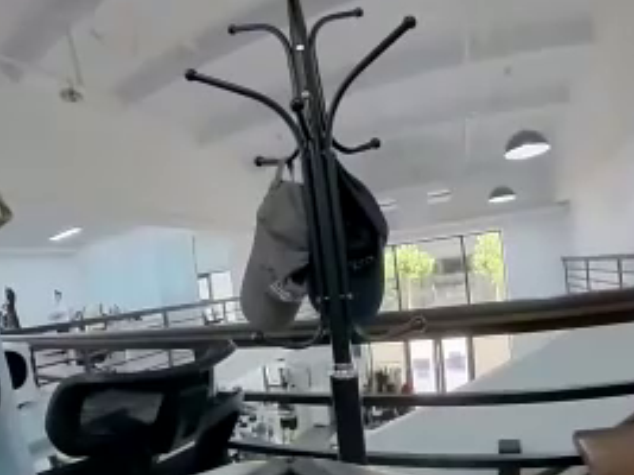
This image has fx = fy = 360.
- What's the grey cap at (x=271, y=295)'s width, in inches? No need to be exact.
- Approx. 4 inches
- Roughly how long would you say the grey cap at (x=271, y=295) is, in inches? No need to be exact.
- Approx. 9 inches
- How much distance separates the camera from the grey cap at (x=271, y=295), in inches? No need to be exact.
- Approx. 22 inches
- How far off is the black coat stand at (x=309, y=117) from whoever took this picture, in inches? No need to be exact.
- Approx. 20 inches
